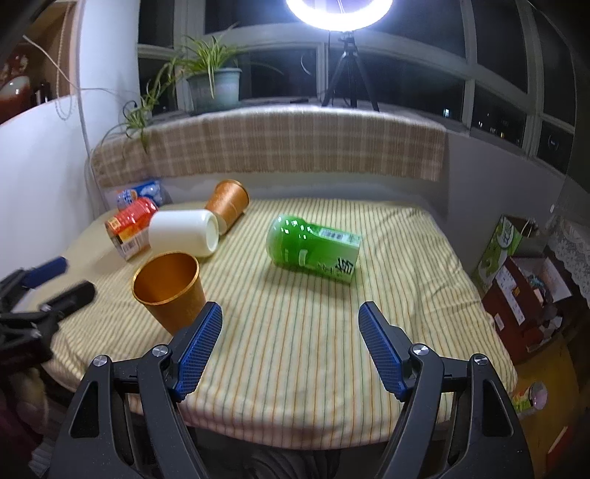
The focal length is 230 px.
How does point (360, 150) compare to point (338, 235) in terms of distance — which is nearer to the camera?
point (338, 235)

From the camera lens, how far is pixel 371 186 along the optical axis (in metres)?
0.469

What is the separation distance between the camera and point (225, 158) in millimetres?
450

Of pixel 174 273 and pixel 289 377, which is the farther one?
pixel 174 273

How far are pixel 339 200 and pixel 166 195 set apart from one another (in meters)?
0.423

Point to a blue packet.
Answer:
(142, 193)

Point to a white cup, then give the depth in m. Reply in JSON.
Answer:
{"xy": [184, 232], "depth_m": 0.294}

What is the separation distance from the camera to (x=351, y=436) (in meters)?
0.142

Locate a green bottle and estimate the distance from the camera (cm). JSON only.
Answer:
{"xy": [313, 249], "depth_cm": 27.3}

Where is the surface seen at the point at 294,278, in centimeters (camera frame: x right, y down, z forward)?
(0.5, 4.4, 29.8)

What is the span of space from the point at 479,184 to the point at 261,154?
55.0 centimetres

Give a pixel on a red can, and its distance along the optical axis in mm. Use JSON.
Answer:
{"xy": [129, 225], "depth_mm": 304}

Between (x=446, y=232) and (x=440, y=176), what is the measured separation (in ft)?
0.585

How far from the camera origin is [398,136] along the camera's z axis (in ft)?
1.275

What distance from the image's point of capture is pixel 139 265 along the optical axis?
1.044 feet

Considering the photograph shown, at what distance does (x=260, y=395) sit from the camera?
176 millimetres

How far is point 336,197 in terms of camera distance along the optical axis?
0.491 meters

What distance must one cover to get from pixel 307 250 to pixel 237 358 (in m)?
0.149

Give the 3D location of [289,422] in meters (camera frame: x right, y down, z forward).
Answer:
(-0.001, 0.155, 0.154)

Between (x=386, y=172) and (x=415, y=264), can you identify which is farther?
(x=386, y=172)

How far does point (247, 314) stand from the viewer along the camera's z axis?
0.253 metres
